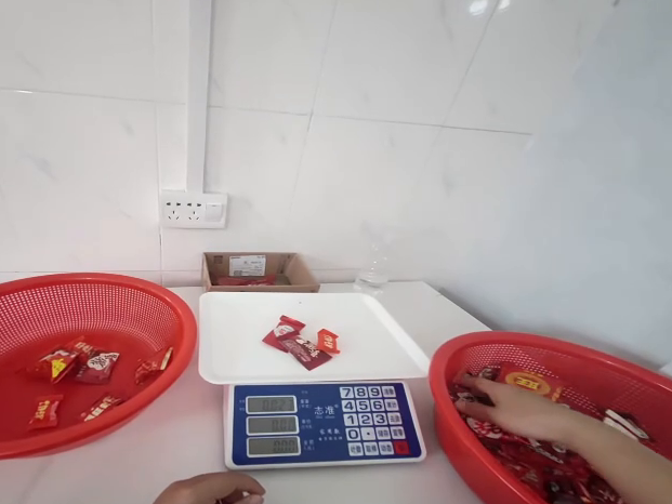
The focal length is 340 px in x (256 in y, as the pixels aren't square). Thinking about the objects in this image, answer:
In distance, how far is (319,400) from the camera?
408 millimetres

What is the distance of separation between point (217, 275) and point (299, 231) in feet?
0.693

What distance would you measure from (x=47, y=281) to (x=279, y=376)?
13.61 inches

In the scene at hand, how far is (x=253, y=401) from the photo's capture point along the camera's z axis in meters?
0.383

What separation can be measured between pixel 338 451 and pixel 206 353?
0.682 feet

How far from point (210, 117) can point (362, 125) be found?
262mm

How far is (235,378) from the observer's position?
1.211ft

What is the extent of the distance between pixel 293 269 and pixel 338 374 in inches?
14.26

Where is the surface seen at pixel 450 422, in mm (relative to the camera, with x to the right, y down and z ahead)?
(112, 231, 381)

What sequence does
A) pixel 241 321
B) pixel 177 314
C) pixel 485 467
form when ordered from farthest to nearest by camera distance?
pixel 241 321 > pixel 177 314 > pixel 485 467

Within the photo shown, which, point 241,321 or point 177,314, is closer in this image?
point 177,314

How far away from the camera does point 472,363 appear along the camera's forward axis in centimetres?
54.9

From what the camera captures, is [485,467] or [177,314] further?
[177,314]

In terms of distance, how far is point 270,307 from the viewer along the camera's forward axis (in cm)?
52.4

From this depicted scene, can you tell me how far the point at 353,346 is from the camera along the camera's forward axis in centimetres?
47.8

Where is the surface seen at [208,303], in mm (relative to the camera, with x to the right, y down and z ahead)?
(-194, 105, 492)

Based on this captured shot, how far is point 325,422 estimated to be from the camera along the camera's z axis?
40.0 cm

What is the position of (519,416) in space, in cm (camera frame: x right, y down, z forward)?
(17.7, 22.1, 39.4)

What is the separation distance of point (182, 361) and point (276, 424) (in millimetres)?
146

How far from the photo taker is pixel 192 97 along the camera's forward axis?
484 mm

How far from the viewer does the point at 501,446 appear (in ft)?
1.493

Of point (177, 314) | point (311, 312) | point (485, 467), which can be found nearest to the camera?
point (485, 467)
